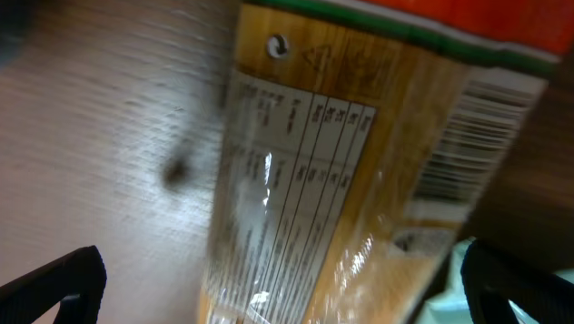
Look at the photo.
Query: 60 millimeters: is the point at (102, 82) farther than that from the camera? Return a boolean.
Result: True
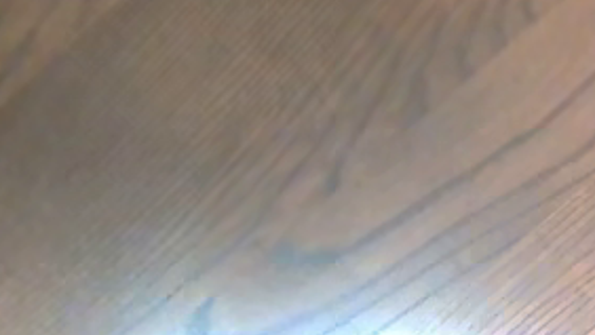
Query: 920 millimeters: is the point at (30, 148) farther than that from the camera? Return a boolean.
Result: False
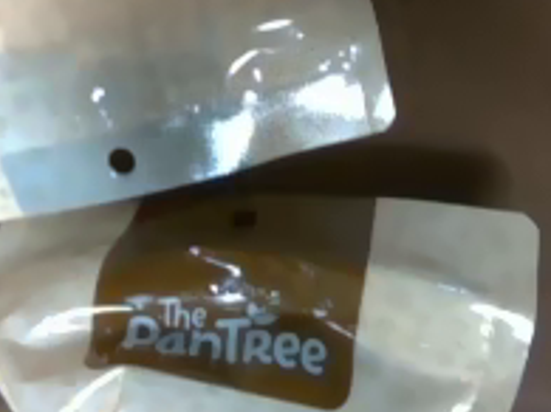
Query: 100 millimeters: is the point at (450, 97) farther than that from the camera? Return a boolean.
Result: True
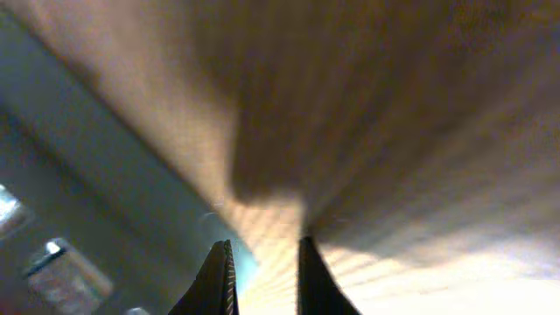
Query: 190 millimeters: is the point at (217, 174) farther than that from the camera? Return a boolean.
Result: False
